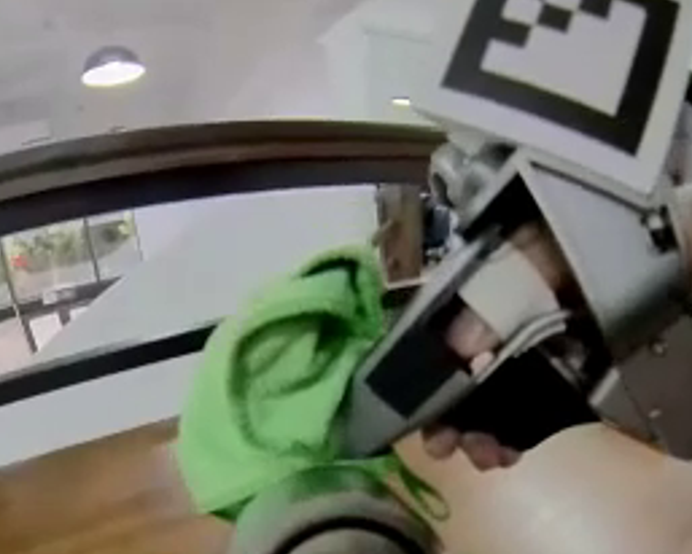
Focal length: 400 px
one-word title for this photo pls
Gripping
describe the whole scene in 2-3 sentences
A metal gripper, with a person's fingers visible around it and a square black-and-white marker on top, is at a bright green fabric item with a thin loop hanging off it. Below is a brown wood-look surface and part of a rounded greyish object. Behind are pale walls, a dome-shaped ceiling lamp and windows with greenery outside, and the view is tilted.
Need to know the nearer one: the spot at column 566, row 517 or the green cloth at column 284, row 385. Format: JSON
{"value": "green cloth at column 284, row 385"}
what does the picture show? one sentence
A hand-held gripper with a black-and-white marker on it is up against a bright green cloth item, with a room in the background.
